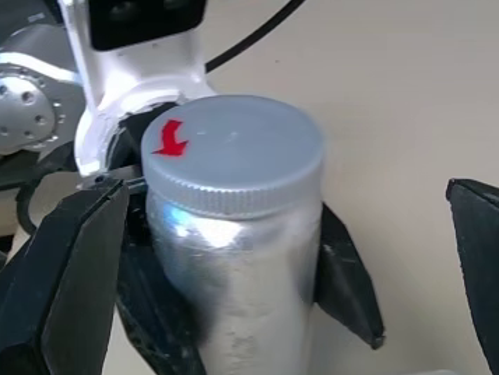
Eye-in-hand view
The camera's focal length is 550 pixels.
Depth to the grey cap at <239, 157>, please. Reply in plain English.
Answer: Roughly 14.3 cm from the viewpoint.
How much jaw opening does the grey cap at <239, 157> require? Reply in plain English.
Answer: Close to 4.8 cm.
